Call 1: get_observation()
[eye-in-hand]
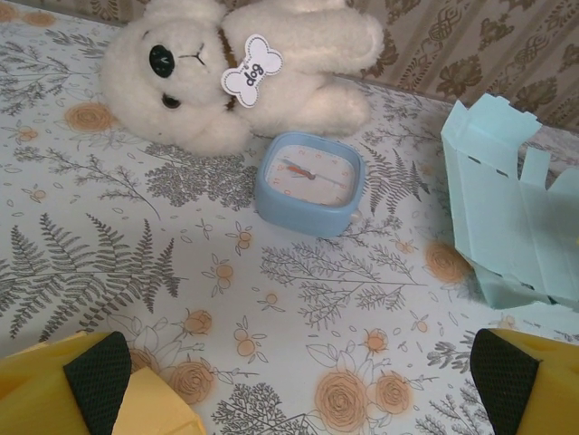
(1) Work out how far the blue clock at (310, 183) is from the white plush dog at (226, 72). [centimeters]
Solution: about 11.4 cm
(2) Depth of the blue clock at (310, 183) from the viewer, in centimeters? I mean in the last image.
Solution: about 31.2 cm
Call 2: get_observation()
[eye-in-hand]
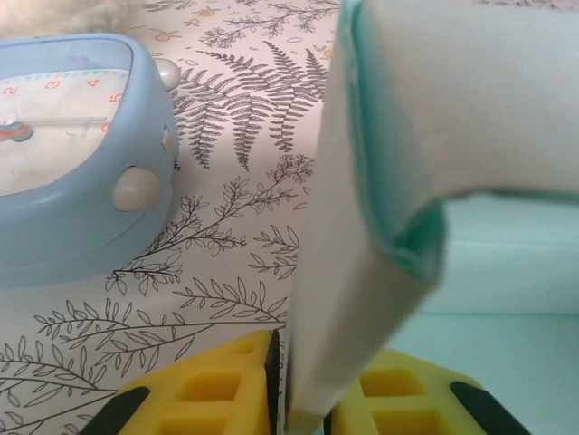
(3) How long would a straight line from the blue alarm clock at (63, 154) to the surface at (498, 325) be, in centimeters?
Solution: about 15.9 cm
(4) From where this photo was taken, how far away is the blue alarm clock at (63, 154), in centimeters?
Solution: about 11.1 cm
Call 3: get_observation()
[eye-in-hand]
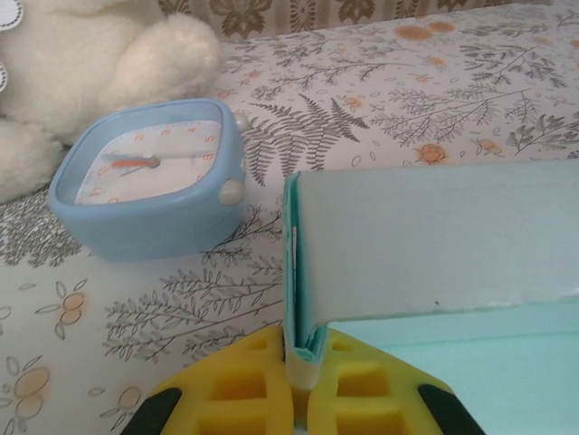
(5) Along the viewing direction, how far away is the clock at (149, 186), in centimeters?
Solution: about 17.6 cm
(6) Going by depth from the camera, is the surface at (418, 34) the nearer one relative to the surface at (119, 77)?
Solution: no
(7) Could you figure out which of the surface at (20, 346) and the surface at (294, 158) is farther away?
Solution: the surface at (294, 158)
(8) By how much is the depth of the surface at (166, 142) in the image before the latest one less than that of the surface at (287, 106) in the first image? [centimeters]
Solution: 20.0 cm
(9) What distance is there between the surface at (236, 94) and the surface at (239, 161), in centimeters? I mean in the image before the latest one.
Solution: about 5.0 cm
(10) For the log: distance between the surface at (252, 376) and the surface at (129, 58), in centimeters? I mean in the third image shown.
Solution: about 21.0 cm
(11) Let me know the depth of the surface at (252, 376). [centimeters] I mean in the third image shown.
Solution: about 7.0 cm
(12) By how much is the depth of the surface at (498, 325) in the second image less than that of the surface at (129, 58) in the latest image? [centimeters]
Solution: 8.5 cm
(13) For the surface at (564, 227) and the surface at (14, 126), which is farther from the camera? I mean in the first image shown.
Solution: the surface at (564, 227)
